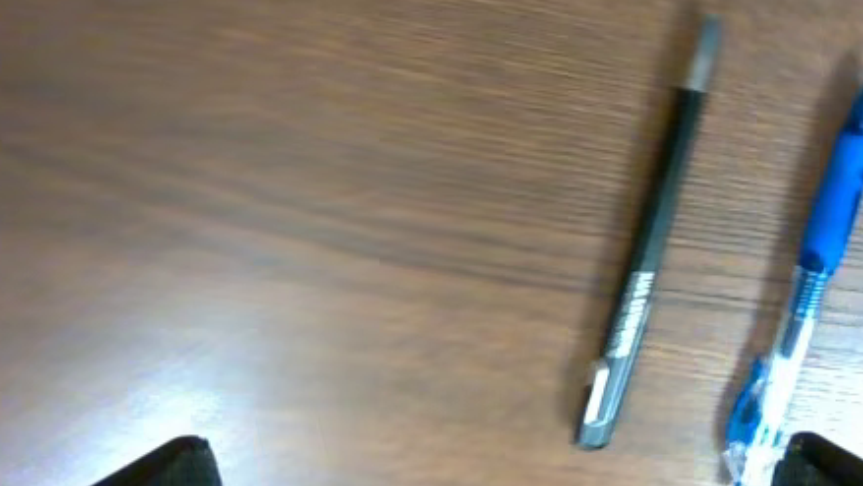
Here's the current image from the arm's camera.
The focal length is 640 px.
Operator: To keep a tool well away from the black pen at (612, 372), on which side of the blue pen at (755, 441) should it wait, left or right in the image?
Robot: Right.
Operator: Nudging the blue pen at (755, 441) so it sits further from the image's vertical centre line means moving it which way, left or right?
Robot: Right.
